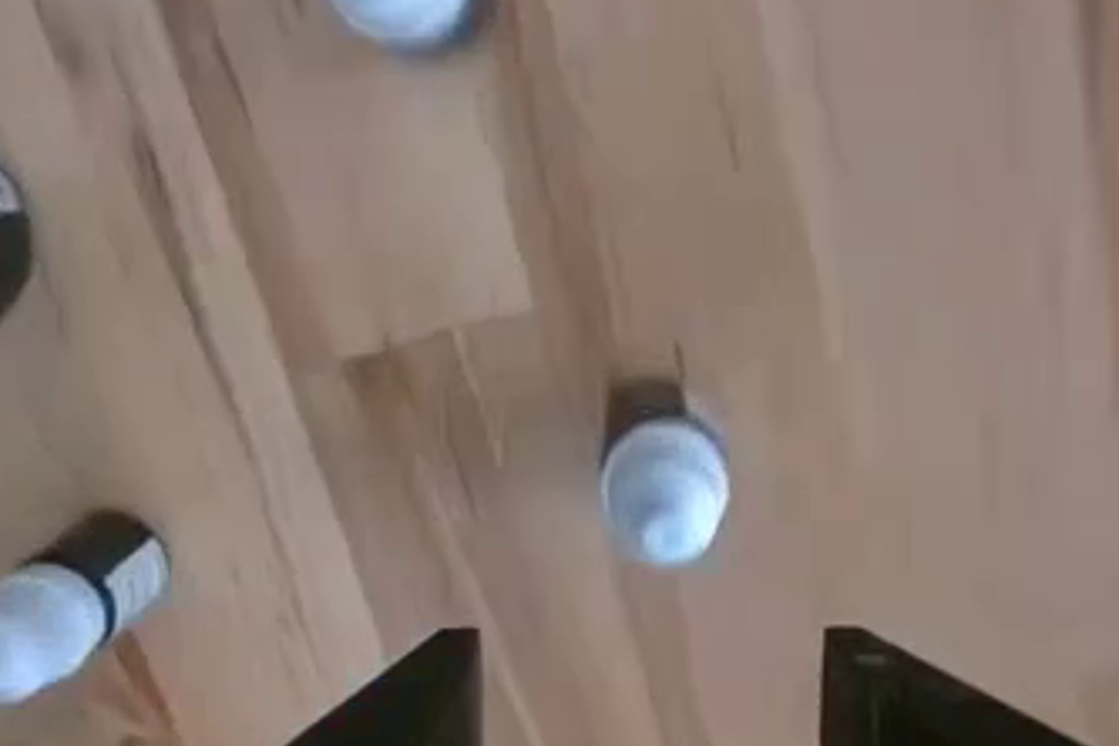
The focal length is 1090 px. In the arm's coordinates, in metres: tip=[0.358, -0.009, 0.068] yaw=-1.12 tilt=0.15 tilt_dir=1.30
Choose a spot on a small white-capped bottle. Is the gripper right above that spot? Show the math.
Small white-capped bottle: at (663, 465)
Going straight down, the gripper lands at: (670, 553)
Offset right in the picture ≈ -0.001 m
Offset up in the picture ≈ 0.011 m
Picture right, in the arm's axes = (cos(yaw), sin(yaw)) = (cos(-1.12), sin(-1.12)) = (0.436, -0.900)
Picture up, in the arm's axes = (-sin(yaw), cos(yaw)) = (0.900, 0.436)
Move = offset right × picture right + offset up × picture up = -0.001 × (0.436, -0.900) + 0.011 × (0.900, 0.436) = (0.009, 0.006) m
New position = tip + move = (0.358, -0.009) + (0.009, 0.006) = (0.367, -0.003) m
Length of the move = √(0.009² + 0.006²) = 0.011 m
Lined up (within 0.02 m)? 0.011 < 0.02, so yes
